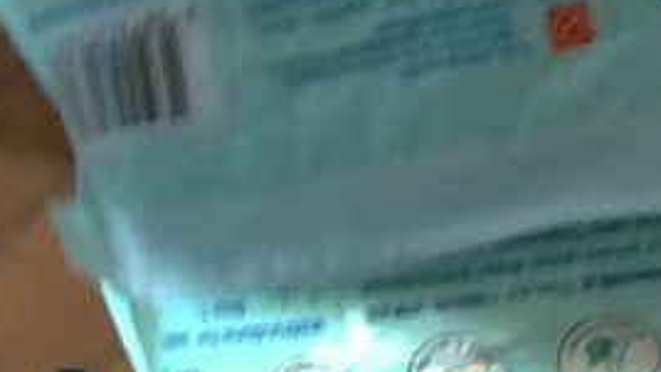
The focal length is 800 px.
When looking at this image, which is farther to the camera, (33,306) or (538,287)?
(33,306)

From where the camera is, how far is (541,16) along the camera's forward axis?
89mm

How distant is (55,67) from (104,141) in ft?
0.04

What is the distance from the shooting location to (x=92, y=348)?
15.1 cm

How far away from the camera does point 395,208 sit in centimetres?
9.6

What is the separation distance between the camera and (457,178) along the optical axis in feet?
0.30

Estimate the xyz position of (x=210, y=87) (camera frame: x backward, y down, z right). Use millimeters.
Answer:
(-103, -12, -14)

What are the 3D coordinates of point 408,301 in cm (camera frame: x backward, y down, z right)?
(-9.8, 1.4, 1.0)

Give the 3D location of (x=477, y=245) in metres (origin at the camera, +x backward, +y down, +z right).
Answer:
(-0.094, 0.007, 0.018)

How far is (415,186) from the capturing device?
9.5 cm

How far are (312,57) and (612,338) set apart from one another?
5.0 cm

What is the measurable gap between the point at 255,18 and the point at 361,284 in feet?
0.12

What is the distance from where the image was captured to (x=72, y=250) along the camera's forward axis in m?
0.14

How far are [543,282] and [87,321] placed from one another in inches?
3.44

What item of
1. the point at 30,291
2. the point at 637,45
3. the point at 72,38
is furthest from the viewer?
the point at 30,291

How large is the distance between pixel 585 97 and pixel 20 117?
0.09 metres

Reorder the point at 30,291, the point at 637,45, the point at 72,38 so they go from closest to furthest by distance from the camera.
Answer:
the point at 637,45, the point at 72,38, the point at 30,291

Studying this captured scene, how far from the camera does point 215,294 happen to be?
0.11 meters

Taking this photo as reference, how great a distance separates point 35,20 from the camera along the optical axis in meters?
0.12

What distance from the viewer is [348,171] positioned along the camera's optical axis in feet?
0.32

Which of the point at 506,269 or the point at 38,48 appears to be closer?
the point at 506,269

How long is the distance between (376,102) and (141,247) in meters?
0.04

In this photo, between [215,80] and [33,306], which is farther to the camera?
[33,306]
